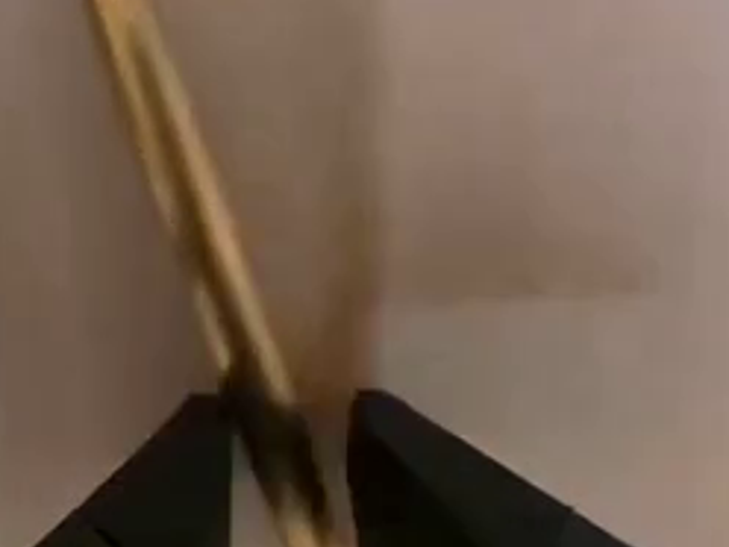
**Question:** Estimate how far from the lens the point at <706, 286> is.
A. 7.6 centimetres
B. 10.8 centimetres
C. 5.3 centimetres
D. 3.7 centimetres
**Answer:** B

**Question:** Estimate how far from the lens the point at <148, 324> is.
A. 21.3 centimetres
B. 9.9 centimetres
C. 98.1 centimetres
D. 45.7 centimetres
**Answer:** B

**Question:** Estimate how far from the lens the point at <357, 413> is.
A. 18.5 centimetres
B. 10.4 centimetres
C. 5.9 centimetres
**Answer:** B

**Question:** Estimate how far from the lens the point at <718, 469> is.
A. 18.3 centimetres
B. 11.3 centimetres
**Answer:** B

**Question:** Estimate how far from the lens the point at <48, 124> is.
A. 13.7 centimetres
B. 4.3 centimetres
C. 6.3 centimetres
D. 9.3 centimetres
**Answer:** D

